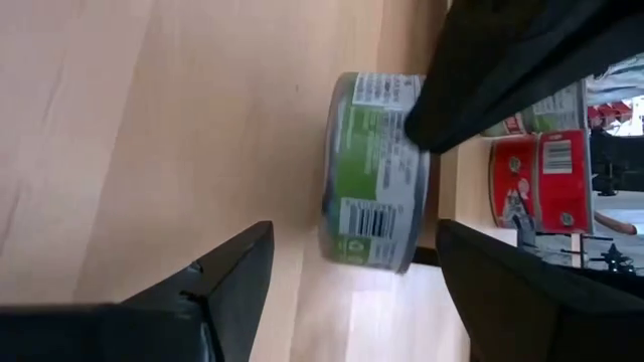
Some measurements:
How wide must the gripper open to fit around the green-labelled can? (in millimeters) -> 36 millimetres.
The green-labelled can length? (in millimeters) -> 75 millimetres.
